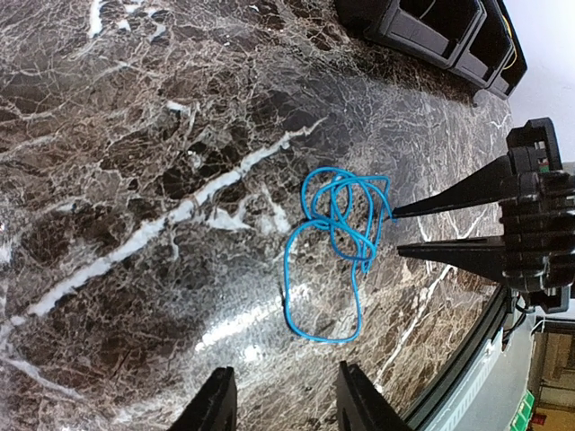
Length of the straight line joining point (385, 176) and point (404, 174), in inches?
1.0 in.
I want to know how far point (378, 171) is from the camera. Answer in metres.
0.197 m.
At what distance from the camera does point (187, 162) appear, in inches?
5.0 in.
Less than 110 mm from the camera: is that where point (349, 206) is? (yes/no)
No.
